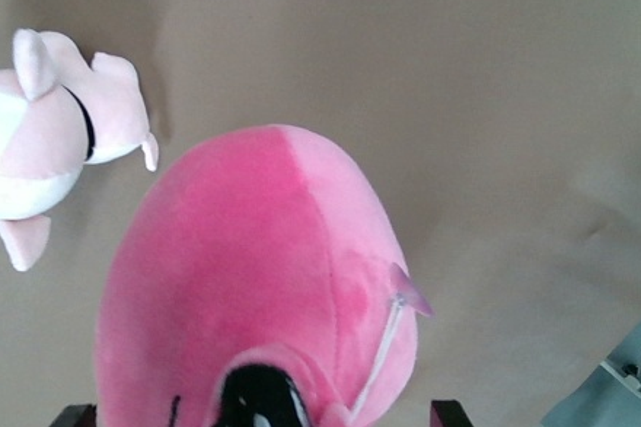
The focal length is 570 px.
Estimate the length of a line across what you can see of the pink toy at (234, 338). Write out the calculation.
Physical size ≈ 12.4 cm
Endpoints: (106, 285), (390, 404)
Apparent size = √((390 − 106)² + (404 − 285)²) = 308 px
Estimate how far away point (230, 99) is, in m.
0.53
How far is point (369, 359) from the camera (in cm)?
20.4
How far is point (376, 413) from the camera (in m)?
0.22
